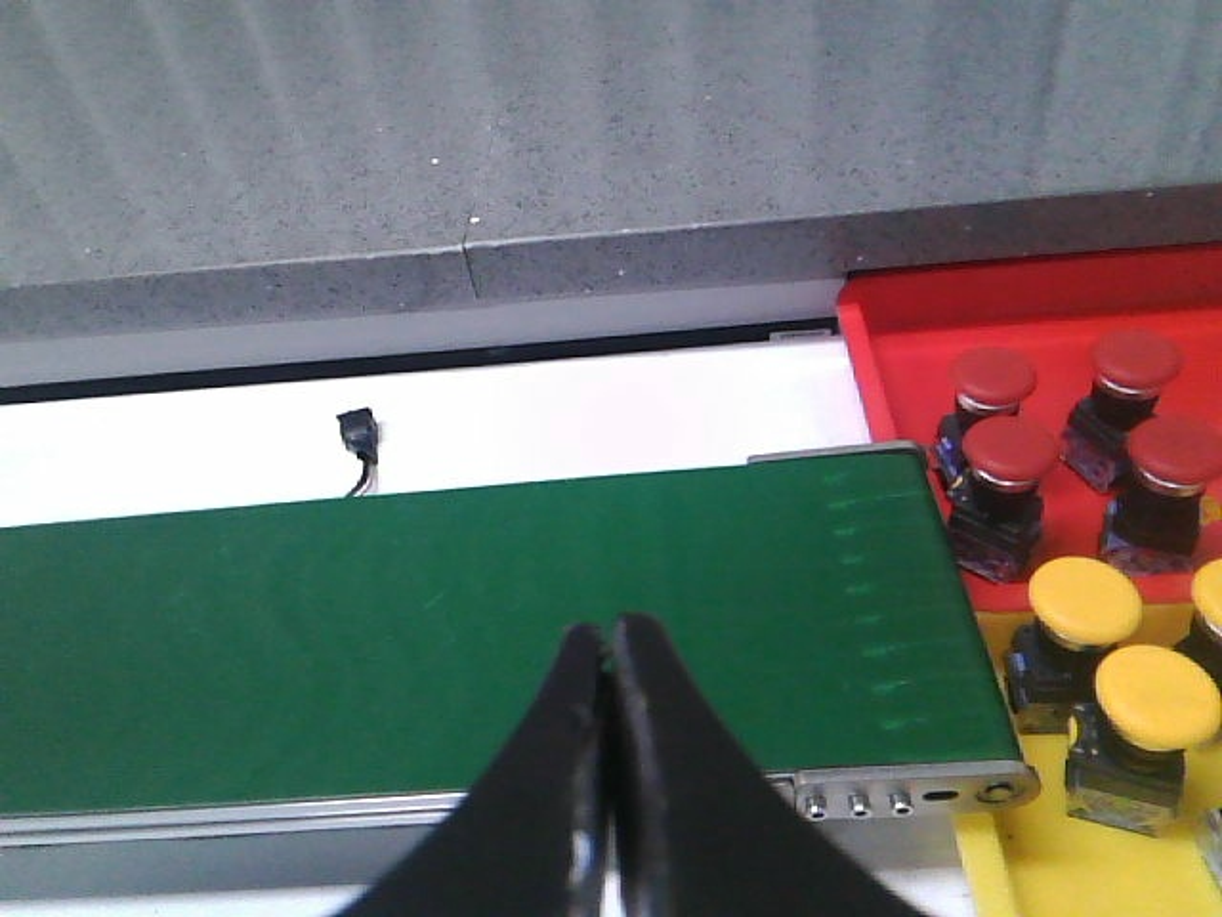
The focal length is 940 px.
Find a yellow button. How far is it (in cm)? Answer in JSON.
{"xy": [1156, 696], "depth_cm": 31.6}
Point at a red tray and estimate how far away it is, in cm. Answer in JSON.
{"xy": [1041, 306], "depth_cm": 57.1}
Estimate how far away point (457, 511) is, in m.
0.431
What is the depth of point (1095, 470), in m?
0.474
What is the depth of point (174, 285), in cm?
56.7
